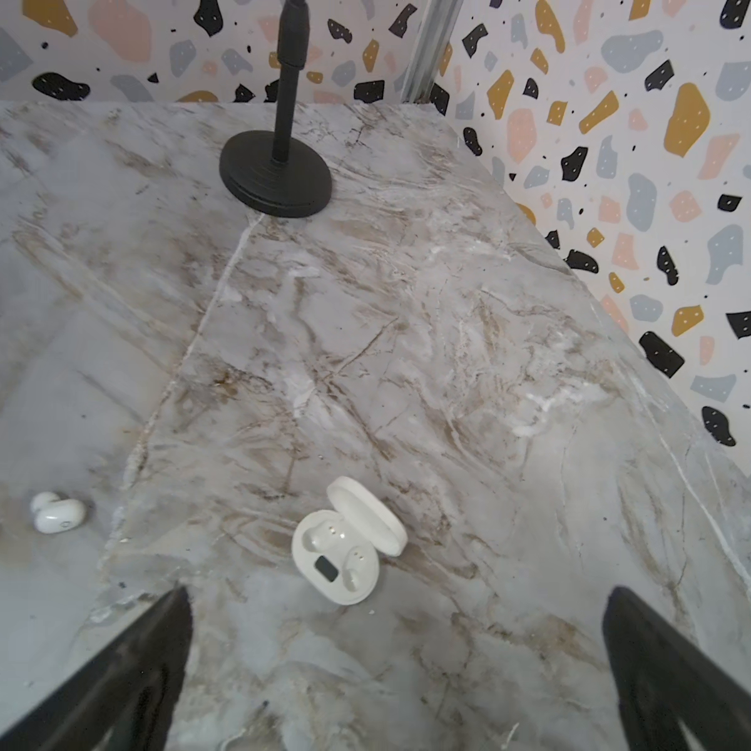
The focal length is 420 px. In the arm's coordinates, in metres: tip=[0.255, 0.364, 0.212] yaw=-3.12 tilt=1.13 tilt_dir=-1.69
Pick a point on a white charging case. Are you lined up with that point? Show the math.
White charging case: pixel (340, 538)
Where the gripper would land, going straight down: (296, 668)
Error right in the image: about 0.016 m
Error up in the image: about 0.066 m
Image right, in the arm's axes = (cos(yaw), sin(yaw)) = (cos(-3.12), sin(-3.12)) = (-1.000, -0.022)
Image up, in the arm's axes = (-sin(yaw), cos(yaw)) = (0.022, -1.000)
Move = error right * image right + error up * image up = 0.016 * (-1.000, -0.022) + 0.066 * (0.022, -1.000) = (-0.015, -0.066) m
New position = tip + move = (0.255, 0.364) + (-0.015, -0.066) = (0.240, 0.298) m
Length of the move = sqrt((-0.015)^2 + (-0.066)^2) = 0.068 m
Lined up (within 0.02 m)? 0.068 >= 0.02, so no
